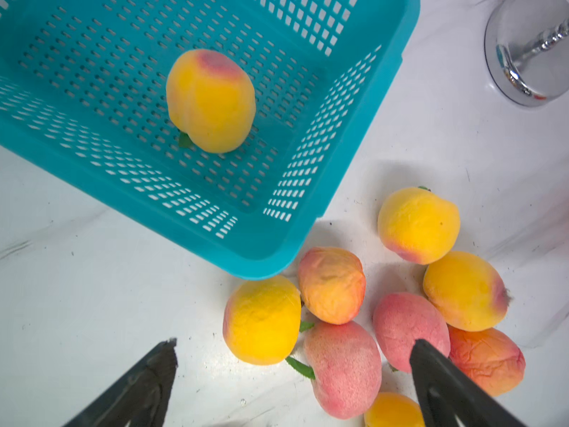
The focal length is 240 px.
**Question:** Estimate depth: point column 29, row 268. Give it in metres. Digits only.
**Answer:** 0.231

**Question:** Guess how far point column 393, row 357 is from the lens. Give it in metres. Digits only.
**Answer:** 0.242

**Question:** Under 0.7 m from the camera, point column 436, row 116? Answer yes or no.
**Answer:** yes

**Question:** the camera and point column 134, row 174 more than 0.1 m apart? Answer yes or no.
**Answer:** yes

